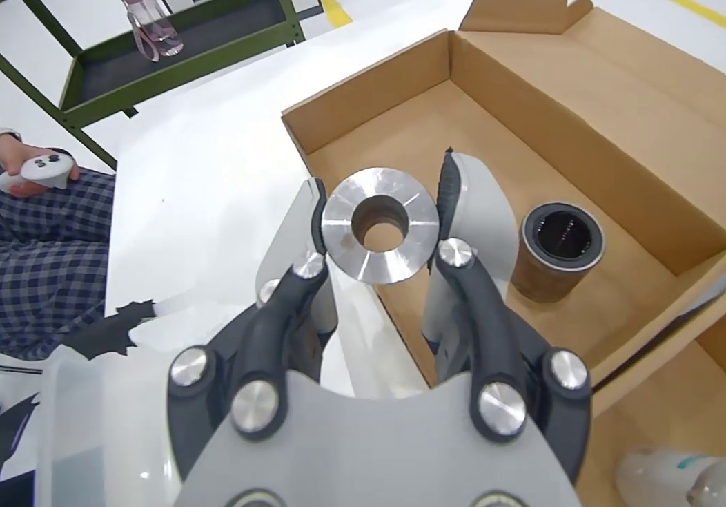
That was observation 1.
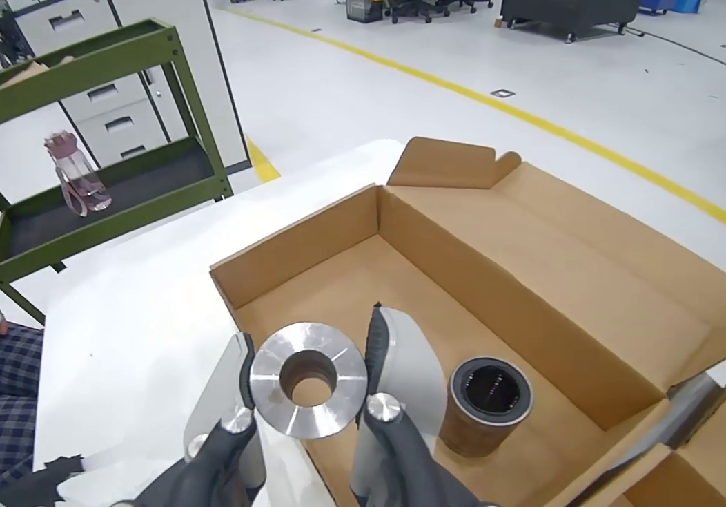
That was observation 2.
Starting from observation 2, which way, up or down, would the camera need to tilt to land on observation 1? down
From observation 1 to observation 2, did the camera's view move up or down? up
